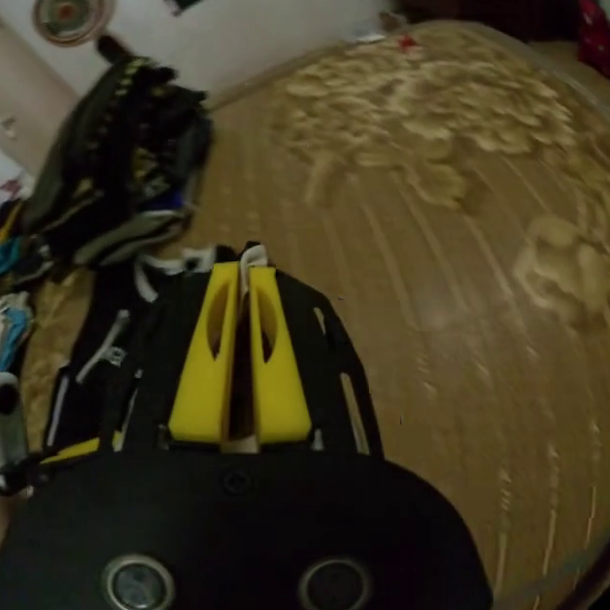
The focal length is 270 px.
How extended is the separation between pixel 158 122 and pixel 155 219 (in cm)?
25.4

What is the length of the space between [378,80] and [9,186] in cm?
234.5

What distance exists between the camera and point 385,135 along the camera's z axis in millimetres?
524

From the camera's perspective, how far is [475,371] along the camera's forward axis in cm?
32.5

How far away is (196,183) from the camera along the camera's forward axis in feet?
2.17

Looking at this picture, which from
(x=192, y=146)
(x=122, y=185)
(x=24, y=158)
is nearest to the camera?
(x=122, y=185)

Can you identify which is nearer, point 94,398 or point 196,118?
point 94,398

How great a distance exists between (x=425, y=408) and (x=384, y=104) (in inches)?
26.06

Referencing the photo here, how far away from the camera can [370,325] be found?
39.0 centimetres

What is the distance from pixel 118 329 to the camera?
51.3cm

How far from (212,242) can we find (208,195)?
6.65 inches

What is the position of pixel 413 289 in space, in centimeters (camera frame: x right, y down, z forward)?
(15.8, -1.9, 39.1)

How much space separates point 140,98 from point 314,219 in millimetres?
518

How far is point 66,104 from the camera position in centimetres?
157.1

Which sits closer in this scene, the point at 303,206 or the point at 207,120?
the point at 303,206

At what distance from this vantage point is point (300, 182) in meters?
0.55

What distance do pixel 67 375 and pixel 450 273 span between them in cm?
84.4

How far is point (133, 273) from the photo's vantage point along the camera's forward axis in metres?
0.58

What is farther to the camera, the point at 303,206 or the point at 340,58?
the point at 340,58

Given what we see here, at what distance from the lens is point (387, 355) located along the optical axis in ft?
1.21

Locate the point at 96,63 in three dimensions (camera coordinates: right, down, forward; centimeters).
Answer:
(-197.4, -248.8, 151.4)

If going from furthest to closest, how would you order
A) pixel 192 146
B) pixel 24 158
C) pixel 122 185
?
pixel 24 158 > pixel 192 146 > pixel 122 185

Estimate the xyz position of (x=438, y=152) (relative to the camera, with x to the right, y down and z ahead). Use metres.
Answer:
(0.277, -0.282, 0.464)
